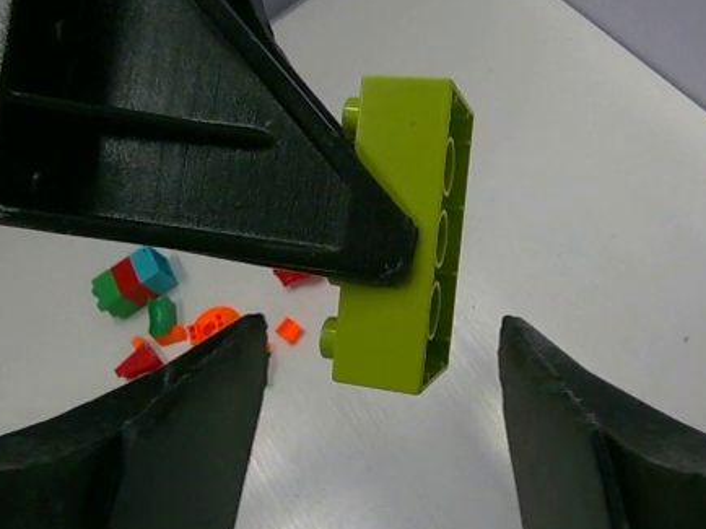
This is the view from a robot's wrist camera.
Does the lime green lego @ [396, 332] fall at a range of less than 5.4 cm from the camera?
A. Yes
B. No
B
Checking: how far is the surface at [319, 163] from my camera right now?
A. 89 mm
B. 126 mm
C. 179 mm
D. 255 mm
B
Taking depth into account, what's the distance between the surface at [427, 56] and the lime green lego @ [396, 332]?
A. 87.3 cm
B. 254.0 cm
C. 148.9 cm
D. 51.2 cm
D
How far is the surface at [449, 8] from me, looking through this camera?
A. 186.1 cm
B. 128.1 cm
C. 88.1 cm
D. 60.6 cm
D
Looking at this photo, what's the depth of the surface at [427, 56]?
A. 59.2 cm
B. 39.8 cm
A
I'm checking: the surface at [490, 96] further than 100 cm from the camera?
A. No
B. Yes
A
